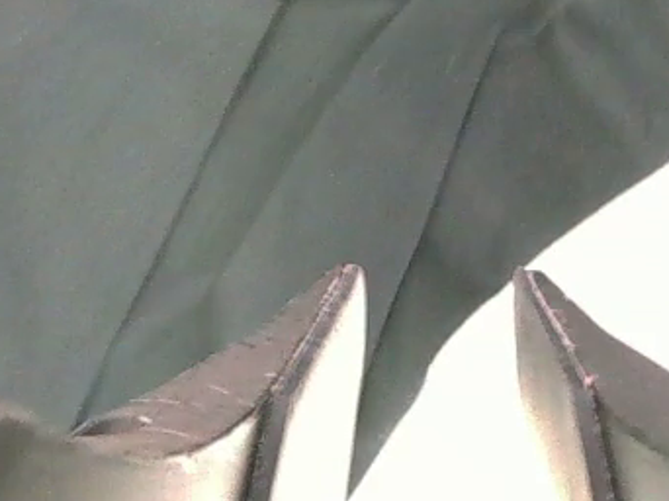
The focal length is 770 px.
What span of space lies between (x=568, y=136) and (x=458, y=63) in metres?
0.047

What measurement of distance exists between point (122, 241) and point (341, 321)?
0.589ft

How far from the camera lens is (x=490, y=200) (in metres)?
0.270

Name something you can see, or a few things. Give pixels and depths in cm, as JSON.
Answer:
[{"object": "black t-shirt", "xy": [208, 0], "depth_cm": 24.3}]

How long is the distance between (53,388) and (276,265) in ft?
0.305

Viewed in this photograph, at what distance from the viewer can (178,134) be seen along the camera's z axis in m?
0.260

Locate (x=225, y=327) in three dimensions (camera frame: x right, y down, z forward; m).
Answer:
(-0.038, 0.027, 0.288)

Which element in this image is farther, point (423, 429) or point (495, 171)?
point (423, 429)

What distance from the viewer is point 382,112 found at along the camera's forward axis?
0.844 ft

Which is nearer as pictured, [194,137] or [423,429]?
[194,137]

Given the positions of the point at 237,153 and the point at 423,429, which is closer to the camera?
the point at 237,153

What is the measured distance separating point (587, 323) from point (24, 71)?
0.210 m

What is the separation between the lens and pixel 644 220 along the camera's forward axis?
0.275 meters

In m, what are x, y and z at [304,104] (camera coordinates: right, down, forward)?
(-0.010, -0.049, 0.257)

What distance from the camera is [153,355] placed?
0.962ft

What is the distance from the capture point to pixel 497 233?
275 millimetres

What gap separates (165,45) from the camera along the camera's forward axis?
0.816 feet

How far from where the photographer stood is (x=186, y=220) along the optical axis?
0.273m
